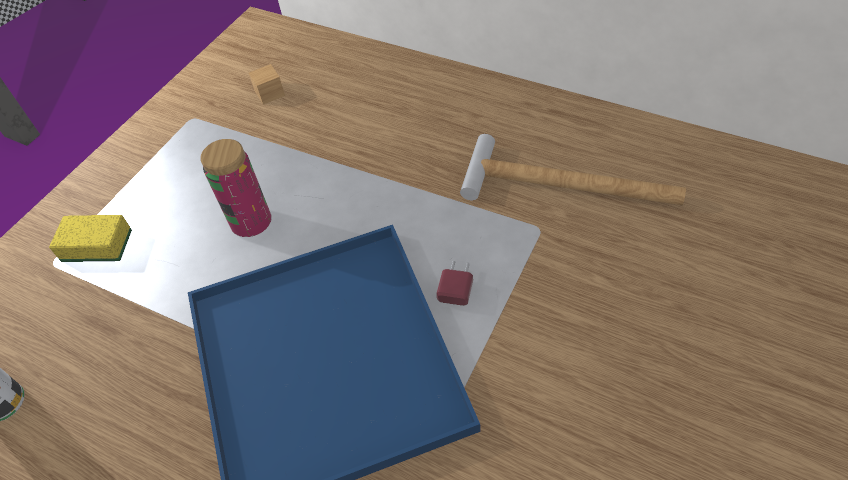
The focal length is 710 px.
Question: Does the sponge seen at (91, 238) have a width larger than 3.5 cm? Yes or no?
Answer: Yes.

Question: Determine whether the tray seen at (326, 365) or the hammer seen at (559, 178) is closer to the camera.
Answer: The tray.

